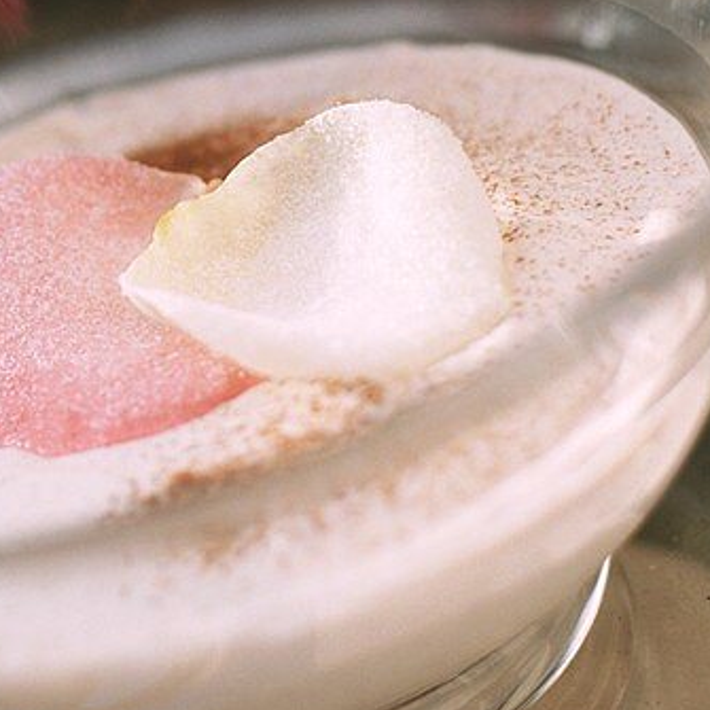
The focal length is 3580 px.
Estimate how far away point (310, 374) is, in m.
0.300
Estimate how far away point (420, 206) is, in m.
0.307
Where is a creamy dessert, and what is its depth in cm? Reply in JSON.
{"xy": [229, 395], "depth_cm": 30.2}
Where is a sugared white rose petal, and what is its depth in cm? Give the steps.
Location: (335, 251)
Edges: (126, 291), (494, 217)
Size in pixels = sqrt((494 - 126)**2 + (291 - 217)**2) = 375 px
Physical size ~ 3.2 cm
Depth = focal length * physical size / size in pixels = 3580 * 3.2 / 375 = 30.5 cm
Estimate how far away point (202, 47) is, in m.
0.373
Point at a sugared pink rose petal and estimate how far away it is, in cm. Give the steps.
Location: (66, 310)
Edges: (37, 157), (96, 446)
Size in pixels = sqrt((96 - 37)**2 + (446 - 157)**2) = 295 px
Physical size ~ 2.6 cm
Depth = focal length * physical size / size in pixels = 3580 * 2.6 / 295 = 31.6 cm
